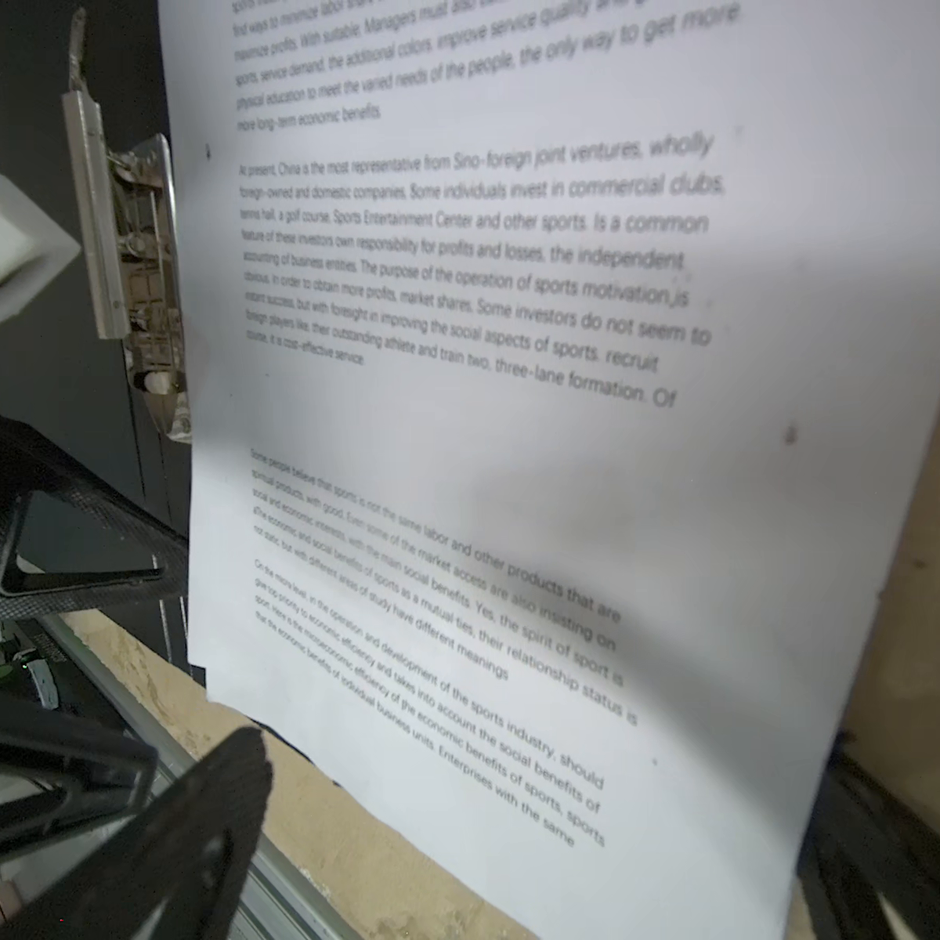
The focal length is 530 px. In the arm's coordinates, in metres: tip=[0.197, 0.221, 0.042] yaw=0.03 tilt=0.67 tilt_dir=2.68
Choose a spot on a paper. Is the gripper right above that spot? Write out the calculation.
Paper: pixel (584, 252)
Where the gripper would land: (600, 685)
Offset right in the picture ≈ -0.003 m
Offset up in the picture ≈ 0.086 m
Picture right, in the arm's axes = (cos(yaw), sin(yaw)) = (cos(0.03), sin(0.03)) = (1.000, 0.030)
Picture up, in the arm's axes = (-sin(yaw), cos(yaw)) = (-0.030, 1.000)
Move = offset right × picture right + offset up × picture up = -0.003 × (1.000, 0.030) + 0.086 × (-0.030, 1.000) = (-0.006, 0.086) m
Target = tip + move = (0.197, 0.221) + (-0.006, 0.086) = (0.191, 0.307) m
Distance to move = √((-0.006)² + 0.086²) = 0.086 m
Lined up (within 0.02 m)? 0.086 ≥ 0.02, so no
